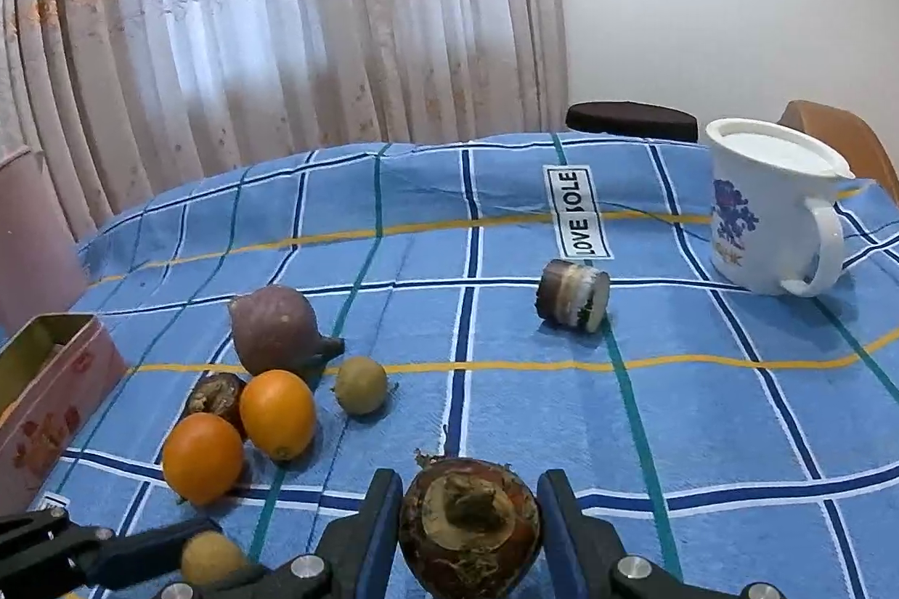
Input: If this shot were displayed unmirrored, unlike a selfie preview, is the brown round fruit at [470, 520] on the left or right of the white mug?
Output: left
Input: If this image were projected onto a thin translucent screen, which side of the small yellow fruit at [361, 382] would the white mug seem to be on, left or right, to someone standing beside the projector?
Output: right
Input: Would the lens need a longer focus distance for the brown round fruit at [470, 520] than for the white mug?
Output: no
